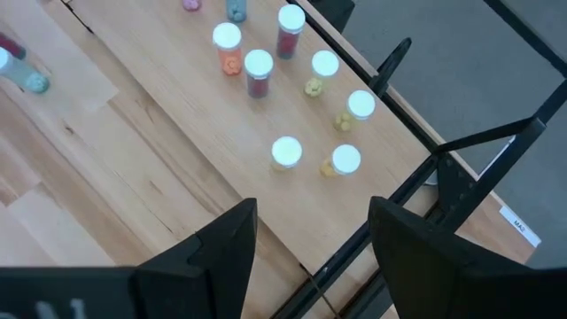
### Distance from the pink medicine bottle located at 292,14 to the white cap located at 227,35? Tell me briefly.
Approximately 2.6 inches.

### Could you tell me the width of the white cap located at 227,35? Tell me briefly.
That'd be about 1.0 inches.

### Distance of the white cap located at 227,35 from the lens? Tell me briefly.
Roughly 10.5 inches.

